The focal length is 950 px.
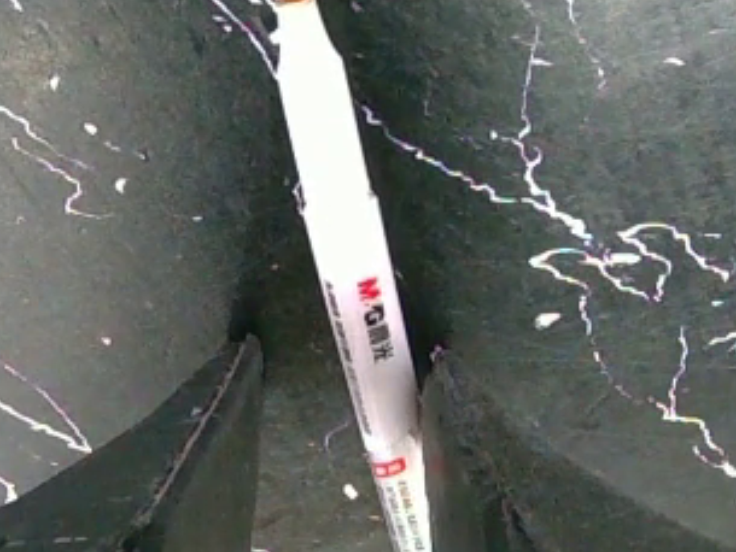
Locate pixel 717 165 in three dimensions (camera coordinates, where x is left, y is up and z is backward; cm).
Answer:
(-4.7, 1.5, -12.7)

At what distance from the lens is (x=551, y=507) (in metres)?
0.083

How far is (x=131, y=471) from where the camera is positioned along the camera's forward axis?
91 mm

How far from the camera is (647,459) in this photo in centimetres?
16.5

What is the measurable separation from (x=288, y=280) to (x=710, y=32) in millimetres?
66

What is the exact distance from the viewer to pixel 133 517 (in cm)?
7.9

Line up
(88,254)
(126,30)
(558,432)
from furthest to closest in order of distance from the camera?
(558,432)
(88,254)
(126,30)

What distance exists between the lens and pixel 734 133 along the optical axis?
124 millimetres

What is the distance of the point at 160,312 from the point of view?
142 millimetres

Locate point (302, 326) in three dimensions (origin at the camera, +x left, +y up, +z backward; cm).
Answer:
(1.0, -0.8, -14.5)

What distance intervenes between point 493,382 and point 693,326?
0.032 m

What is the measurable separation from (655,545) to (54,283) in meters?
0.097

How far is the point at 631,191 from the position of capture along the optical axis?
130 millimetres

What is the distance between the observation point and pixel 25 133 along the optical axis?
0.402 feet

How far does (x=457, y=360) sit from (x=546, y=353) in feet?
0.068

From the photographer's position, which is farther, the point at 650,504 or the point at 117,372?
the point at 650,504

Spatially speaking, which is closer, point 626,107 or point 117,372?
point 626,107

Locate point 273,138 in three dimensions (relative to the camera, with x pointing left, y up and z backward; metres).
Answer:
(0.012, 0.018, -0.124)

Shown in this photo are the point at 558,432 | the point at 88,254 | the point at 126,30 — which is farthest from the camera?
the point at 558,432

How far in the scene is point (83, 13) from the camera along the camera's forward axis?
0.112 meters

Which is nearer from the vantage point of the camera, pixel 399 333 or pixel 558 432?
pixel 399 333

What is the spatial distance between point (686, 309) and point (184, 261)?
75 mm

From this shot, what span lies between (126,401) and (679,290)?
0.088 meters
